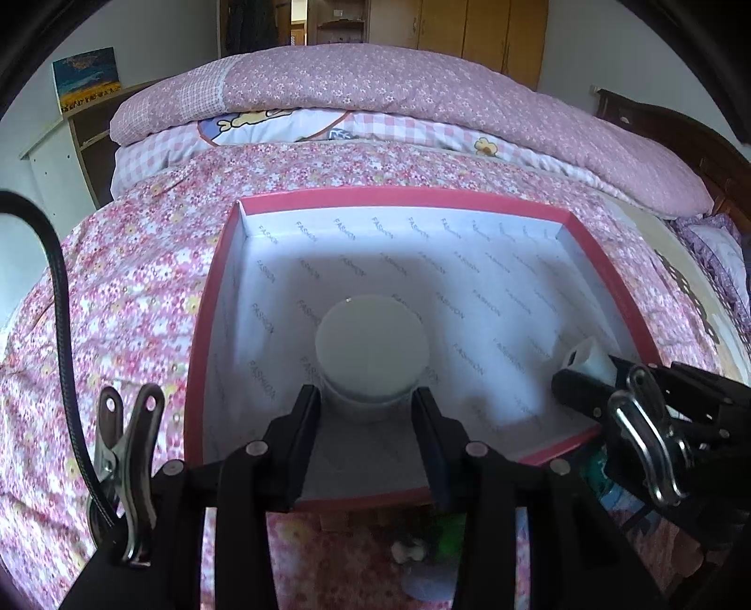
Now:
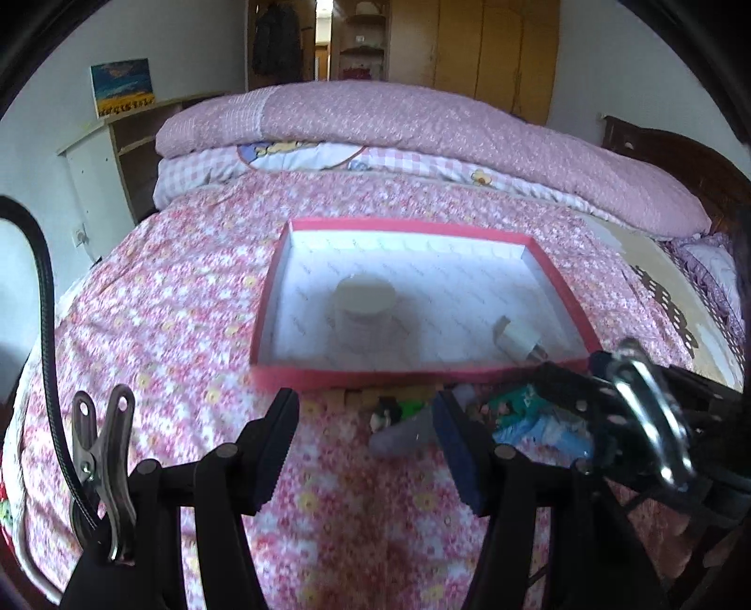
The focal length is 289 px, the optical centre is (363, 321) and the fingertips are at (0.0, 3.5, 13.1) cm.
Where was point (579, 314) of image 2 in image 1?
[637, 320]
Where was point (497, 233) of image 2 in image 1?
[529, 206]
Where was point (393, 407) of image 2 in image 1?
[428, 535]
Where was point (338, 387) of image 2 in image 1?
[337, 508]
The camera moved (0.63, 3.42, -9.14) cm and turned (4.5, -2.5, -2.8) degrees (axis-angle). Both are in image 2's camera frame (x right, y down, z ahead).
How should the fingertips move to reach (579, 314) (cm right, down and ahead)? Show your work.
In image 1: (637, 320)
Lens distortion: too large to triangulate
Depth ~ 21.7 cm
Right of the camera ~ 20.5 cm
Down from the camera ~ -0.7 cm
From the fingertips = (right, down, depth) - fingertips = (20.5, -0.7, 21.7) - (0.0, 3.5, 13.1) = (20.5, -4.2, 8.6) cm
Between the fingers? no
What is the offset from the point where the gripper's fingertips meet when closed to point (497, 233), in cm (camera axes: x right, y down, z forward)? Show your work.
In image 1: (529, 206)
Lens distortion: too large to triangulate
Depth ~ 29.1 cm
Right of the camera ~ 15.2 cm
Down from the camera ~ -9.9 cm
From the fingertips = (right, down, depth) - fingertips = (15.2, -9.9, 29.1) - (0.0, 3.5, 13.1) = (15.2, -13.4, 16.0) cm
Between the fingers? no
